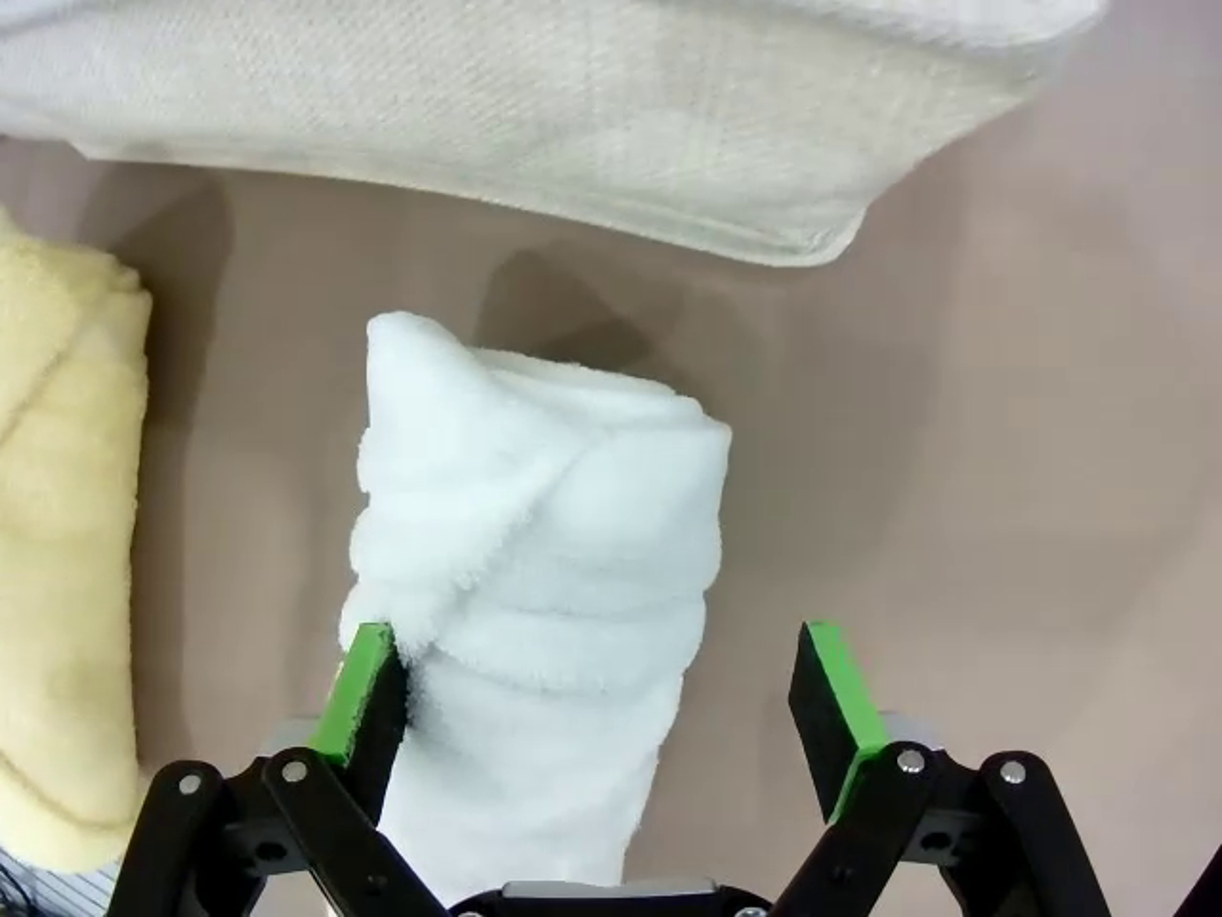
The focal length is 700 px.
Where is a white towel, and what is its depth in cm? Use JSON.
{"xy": [543, 572], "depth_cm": 11.9}
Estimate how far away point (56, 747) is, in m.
0.16
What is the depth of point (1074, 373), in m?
0.18
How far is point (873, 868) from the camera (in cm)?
7.1
